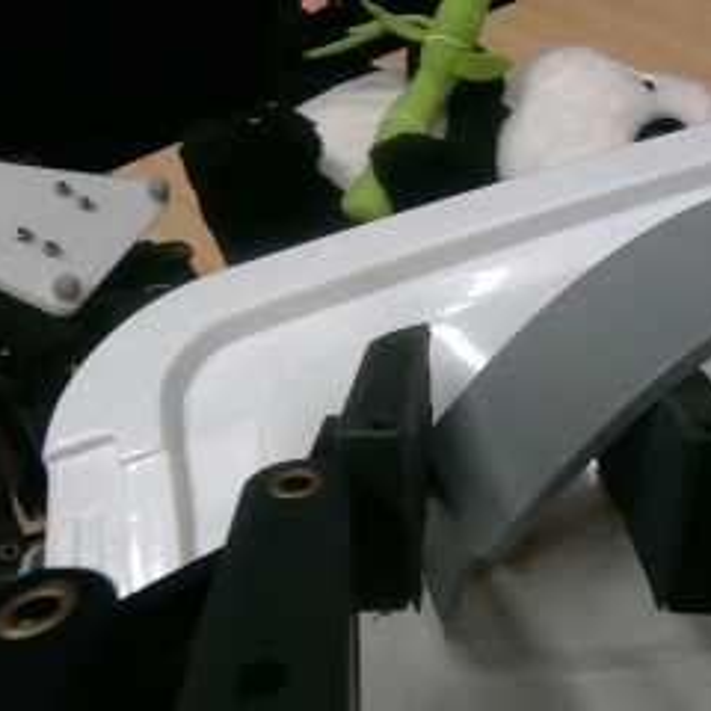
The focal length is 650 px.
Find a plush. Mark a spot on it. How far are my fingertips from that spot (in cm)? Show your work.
Where the fingertips would meet: pixel (506, 392), depth ≈ 11.2 cm
Plush: pixel (274, 158), depth ≈ 21.2 cm
Ahead = object depth − fingertip depth = 21.2 − 11.2 = 10.0 cm
Right of the fingertips ≈ -6.9 cm
Down from the fingertips ≈ -7.1 cm
Distance = √(ahead² + right² + down²) = √(10.0² + (-6.9)² + (-7.1)²) = 14.1 cm
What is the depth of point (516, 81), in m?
0.267
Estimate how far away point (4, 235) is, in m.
0.167
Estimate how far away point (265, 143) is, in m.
0.210
